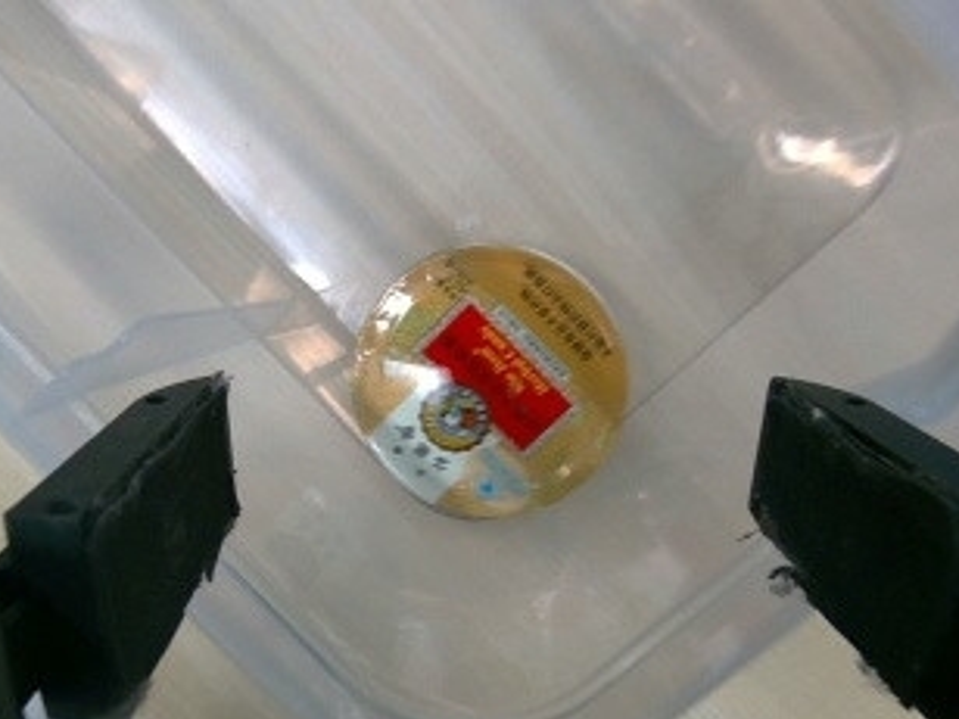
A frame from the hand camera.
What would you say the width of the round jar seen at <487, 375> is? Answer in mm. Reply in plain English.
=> The breadth of the round jar seen at <487, 375> is about 67 mm.
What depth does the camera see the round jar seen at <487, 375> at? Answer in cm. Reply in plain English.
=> Along the camera's viewing axis, the round jar seen at <487, 375> is 16.6 cm out.
